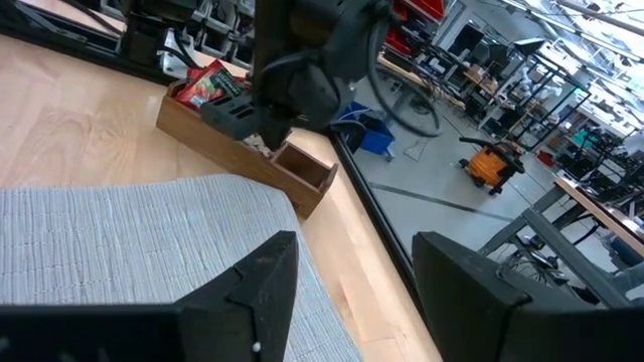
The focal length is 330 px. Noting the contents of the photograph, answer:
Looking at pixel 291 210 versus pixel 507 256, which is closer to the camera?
pixel 291 210

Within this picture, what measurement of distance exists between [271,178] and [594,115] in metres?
5.349

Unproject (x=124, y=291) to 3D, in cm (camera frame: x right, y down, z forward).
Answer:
(-16.4, 8.9, 26.3)

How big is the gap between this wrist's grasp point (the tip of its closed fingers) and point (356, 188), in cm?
46.6

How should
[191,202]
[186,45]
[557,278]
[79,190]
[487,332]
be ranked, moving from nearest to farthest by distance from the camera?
1. [487,332]
2. [79,190]
3. [191,202]
4. [186,45]
5. [557,278]

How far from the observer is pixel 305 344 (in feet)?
1.014

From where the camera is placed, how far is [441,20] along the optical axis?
14.597 feet

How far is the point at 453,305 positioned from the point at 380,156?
2.965 meters

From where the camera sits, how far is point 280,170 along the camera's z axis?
1.385 feet

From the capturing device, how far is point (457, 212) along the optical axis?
2.974 m

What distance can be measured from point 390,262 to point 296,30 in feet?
1.110

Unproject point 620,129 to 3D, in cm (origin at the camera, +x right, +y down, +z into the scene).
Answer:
(373.9, -66.8, 407.4)

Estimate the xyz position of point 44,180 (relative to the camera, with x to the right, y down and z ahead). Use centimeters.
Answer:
(-26.0, -0.1, 29.7)

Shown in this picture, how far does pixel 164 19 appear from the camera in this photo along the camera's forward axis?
18.43 inches

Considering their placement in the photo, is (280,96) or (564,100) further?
(564,100)

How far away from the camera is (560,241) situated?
6.770 ft

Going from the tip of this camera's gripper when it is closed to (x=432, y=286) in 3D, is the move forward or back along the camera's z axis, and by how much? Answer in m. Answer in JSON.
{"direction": "back", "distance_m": 0.020}

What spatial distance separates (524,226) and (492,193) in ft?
5.054

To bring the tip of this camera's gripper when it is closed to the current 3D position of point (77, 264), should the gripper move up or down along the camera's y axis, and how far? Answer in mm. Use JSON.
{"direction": "down", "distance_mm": 49}

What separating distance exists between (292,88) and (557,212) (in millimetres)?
2791

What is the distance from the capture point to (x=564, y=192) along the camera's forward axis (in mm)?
2198

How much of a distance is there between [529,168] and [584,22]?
206.3 centimetres

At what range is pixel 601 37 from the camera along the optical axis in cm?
423.7

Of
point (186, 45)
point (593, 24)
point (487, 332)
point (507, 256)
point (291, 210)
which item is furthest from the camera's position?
point (593, 24)

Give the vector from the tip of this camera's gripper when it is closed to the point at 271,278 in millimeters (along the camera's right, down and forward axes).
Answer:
(-22, 2, -39)

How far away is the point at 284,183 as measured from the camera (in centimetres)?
42.8

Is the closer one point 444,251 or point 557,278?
point 444,251
